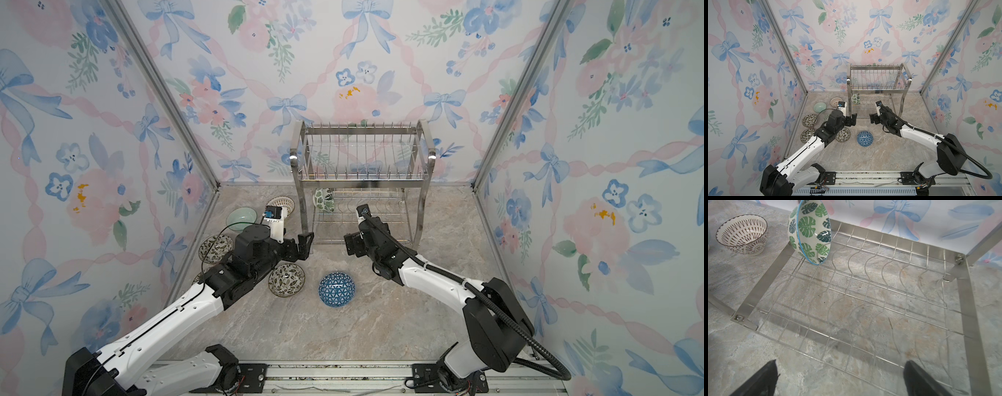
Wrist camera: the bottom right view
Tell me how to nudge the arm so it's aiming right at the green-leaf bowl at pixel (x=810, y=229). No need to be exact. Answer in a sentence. Slide 68 mm left and 66 mm up.
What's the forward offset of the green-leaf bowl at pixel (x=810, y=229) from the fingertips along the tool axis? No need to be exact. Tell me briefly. Something like 281 mm.
